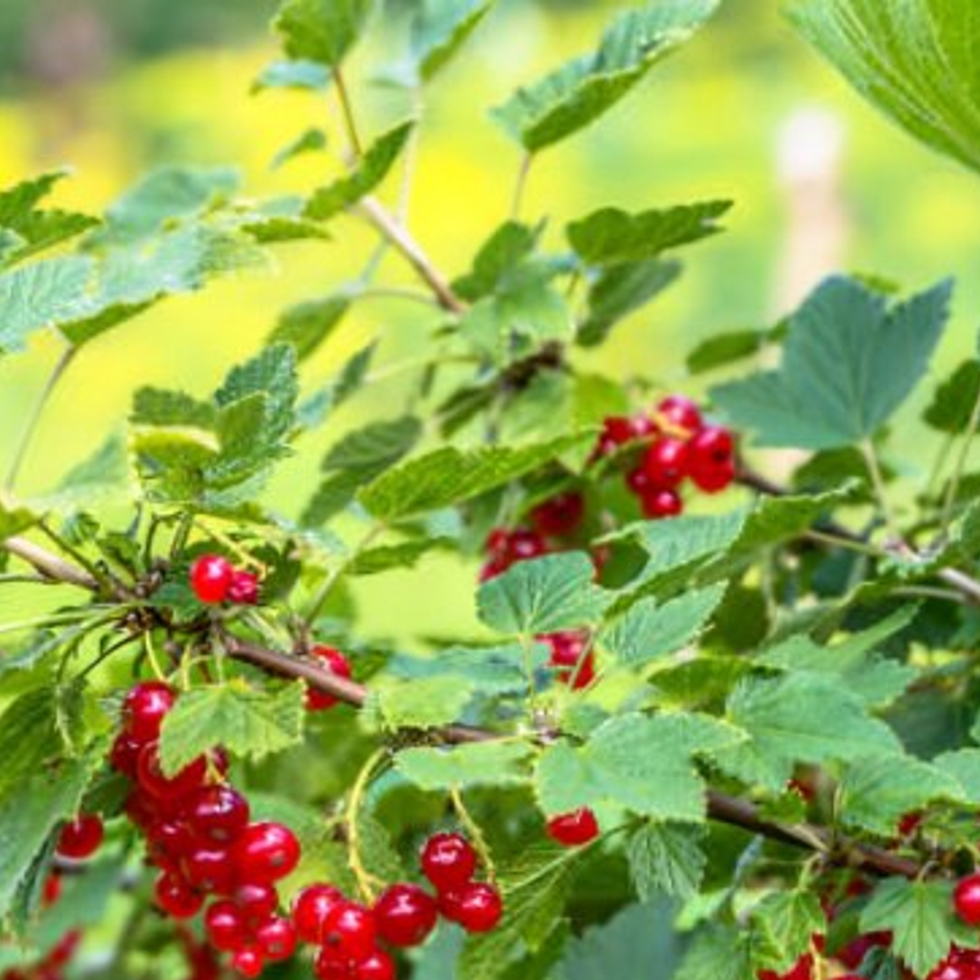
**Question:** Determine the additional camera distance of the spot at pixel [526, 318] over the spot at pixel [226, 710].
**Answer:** 163 millimeters

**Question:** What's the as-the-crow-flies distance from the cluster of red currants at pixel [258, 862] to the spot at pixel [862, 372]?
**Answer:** 217 millimeters

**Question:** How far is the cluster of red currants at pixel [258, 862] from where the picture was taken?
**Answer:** 600 millimeters

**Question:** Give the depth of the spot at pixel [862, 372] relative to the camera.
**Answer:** 757 millimeters

